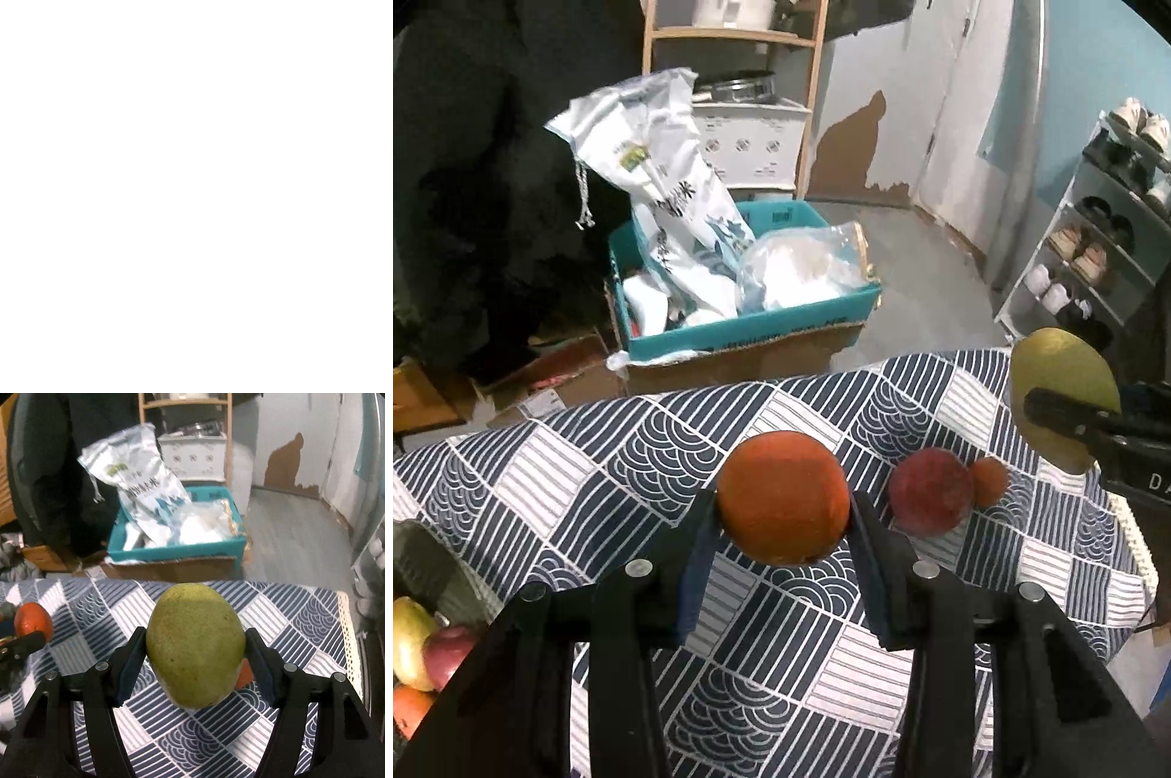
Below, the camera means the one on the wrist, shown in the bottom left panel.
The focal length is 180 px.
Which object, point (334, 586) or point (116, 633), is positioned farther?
point (334, 586)

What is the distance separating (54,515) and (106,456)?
261 mm

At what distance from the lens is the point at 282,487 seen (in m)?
1.266

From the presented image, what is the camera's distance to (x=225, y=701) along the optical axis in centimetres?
22.8

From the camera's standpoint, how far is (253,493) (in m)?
1.274

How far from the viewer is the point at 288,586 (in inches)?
12.06

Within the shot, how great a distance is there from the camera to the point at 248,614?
291 mm

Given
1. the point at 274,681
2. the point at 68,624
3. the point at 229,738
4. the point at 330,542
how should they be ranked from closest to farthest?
the point at 274,681 < the point at 229,738 < the point at 68,624 < the point at 330,542

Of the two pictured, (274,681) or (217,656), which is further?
(217,656)

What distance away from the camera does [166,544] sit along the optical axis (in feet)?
1.537

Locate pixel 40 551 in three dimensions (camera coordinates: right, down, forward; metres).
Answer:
(-0.796, -0.175, 0.699)

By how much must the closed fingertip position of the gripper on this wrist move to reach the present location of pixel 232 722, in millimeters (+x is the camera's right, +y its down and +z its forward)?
(53, 163, 77)

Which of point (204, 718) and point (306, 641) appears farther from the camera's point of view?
point (306, 641)

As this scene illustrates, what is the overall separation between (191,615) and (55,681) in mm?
80

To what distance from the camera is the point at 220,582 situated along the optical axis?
1.034 feet

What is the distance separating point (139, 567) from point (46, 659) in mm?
321

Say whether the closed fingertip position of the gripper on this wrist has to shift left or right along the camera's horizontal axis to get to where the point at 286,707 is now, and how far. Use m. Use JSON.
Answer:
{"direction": "right", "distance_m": 0.031}

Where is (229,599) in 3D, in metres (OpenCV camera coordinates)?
(0.061, 0.023, 0.301)

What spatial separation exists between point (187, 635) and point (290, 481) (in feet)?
5.443

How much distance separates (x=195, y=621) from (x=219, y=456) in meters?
0.595

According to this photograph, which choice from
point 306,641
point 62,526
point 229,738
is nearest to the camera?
point 229,738

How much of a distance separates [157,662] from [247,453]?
997 millimetres

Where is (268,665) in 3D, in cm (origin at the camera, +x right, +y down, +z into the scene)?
(3.6, 3.8, 7.5)

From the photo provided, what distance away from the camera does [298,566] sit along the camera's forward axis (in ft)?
2.712

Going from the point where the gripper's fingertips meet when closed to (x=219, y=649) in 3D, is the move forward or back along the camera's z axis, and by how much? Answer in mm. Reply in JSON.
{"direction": "back", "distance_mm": 37}

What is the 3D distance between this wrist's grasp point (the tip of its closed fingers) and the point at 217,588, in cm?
18.6

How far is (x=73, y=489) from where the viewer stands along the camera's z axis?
43.4 centimetres
